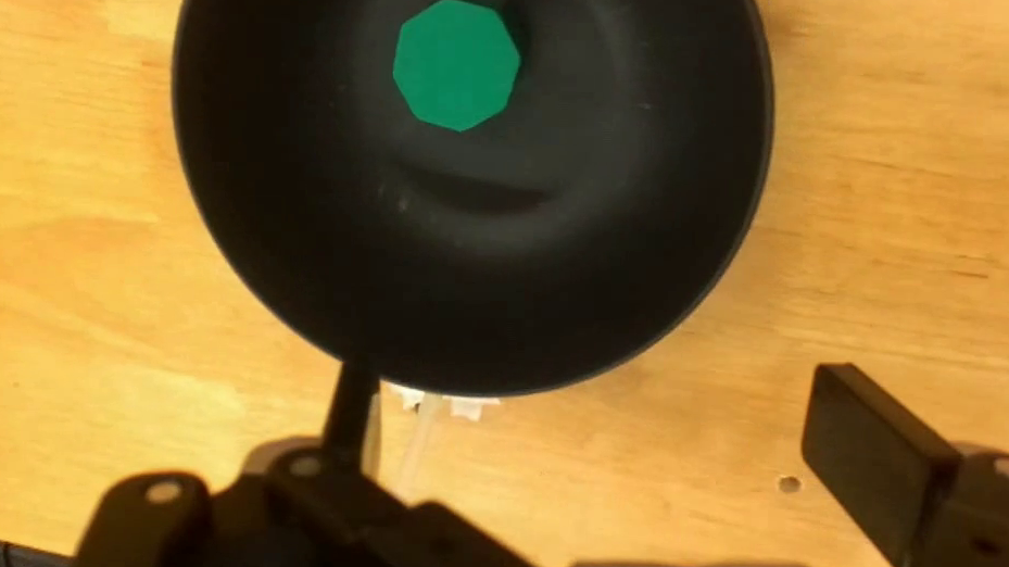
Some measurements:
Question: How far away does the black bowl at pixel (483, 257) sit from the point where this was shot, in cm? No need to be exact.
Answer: Roughly 31 centimeters

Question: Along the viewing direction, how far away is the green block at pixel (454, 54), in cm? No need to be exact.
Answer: Roughly 24 centimeters

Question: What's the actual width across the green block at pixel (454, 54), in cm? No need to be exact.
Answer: Roughly 4 centimeters

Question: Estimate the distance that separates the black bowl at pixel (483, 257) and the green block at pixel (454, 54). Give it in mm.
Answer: Roughly 91 millimeters

